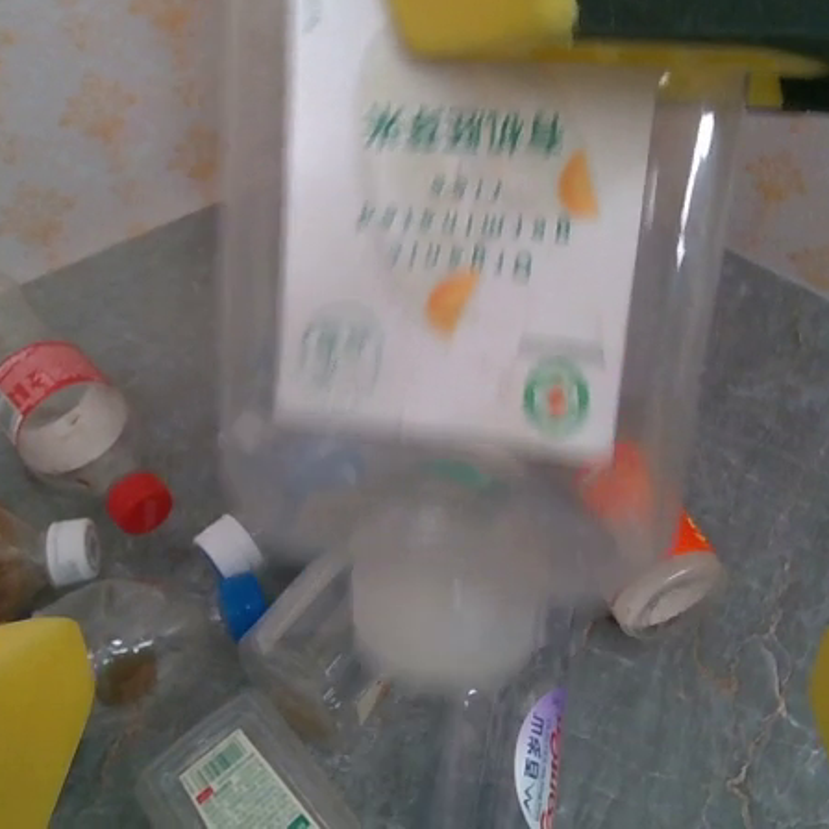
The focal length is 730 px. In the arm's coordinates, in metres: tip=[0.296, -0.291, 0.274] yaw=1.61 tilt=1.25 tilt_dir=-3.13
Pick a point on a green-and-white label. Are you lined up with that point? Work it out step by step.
Green-and-white label: pixel (234, 787)
Where the gripper would land if lowered straight down: below the image
Offset right in the image ≈ -0.063 m
Offset up in the image ≈ 0.043 m
Image right, in the arm's axes = (cos(yaw), sin(yaw)) = (cos(1.61), sin(1.61)) = (-0.039, 0.999)
Image up, in the arm's axes = (-sin(yaw), cos(yaw)) = (-0.999, -0.039)
Move = offset right × image right + offset up × image up = -0.063 × (-0.039, 0.999) + 0.043 × (-0.999, -0.039) = (-0.040, -0.065) m
Goal = tip + move = (0.296, -0.291) + (-0.040, -0.065) = (0.256, -0.356) m
Length of the move = √((-0.040)² + (-0.065)²) = 0.076 m
Lined up (within 0.02 m)? 0.076 ≥ 0.02, so no
